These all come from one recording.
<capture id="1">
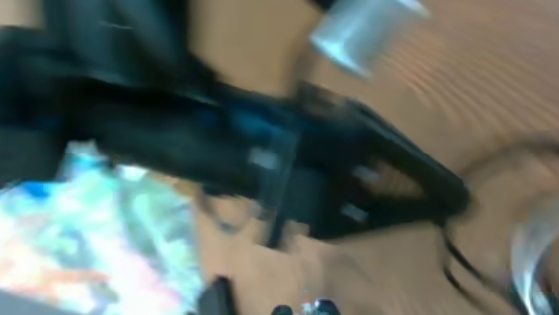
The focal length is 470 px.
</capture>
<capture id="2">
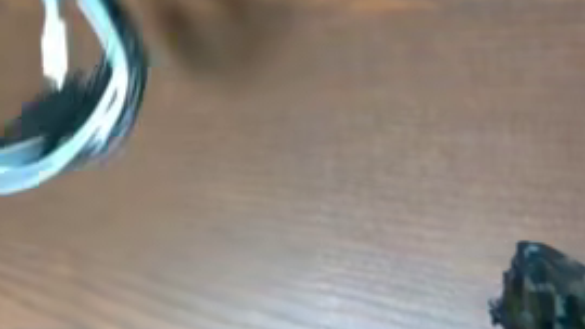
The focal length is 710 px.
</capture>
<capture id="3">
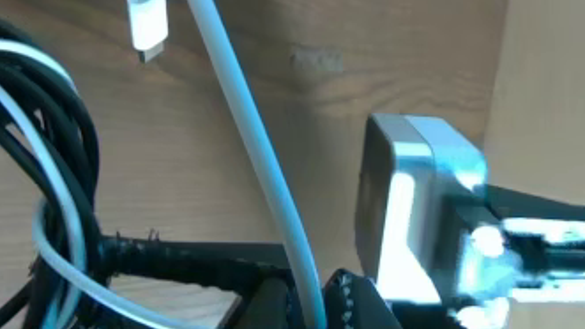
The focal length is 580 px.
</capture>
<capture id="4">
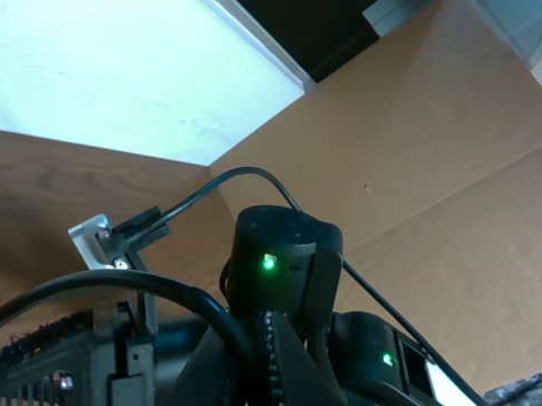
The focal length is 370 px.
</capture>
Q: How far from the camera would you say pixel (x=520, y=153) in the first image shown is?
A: By my estimate, pixel (x=520, y=153) in the first image shown is 433 mm from the camera.
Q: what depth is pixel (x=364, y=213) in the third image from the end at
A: Looking through the camera, pixel (x=364, y=213) in the third image from the end is about 335 mm away.
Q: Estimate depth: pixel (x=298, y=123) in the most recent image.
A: The distance between the lens and pixel (x=298, y=123) in the most recent image is 985 mm.
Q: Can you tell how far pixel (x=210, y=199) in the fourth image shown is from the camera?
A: Measured from the camera, pixel (x=210, y=199) in the fourth image shown is 1012 mm away.
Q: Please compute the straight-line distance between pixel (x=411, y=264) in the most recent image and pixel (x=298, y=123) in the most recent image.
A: The distance from pixel (x=411, y=264) in the most recent image to pixel (x=298, y=123) in the most recent image is 453 mm.
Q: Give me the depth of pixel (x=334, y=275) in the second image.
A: The depth of pixel (x=334, y=275) in the second image is 338 mm.
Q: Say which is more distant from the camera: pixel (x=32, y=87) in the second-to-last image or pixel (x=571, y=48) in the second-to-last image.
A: Seen from the camera, of pixel (x=32, y=87) in the second-to-last image and pixel (x=571, y=48) in the second-to-last image the further one is pixel (x=571, y=48) in the second-to-last image.
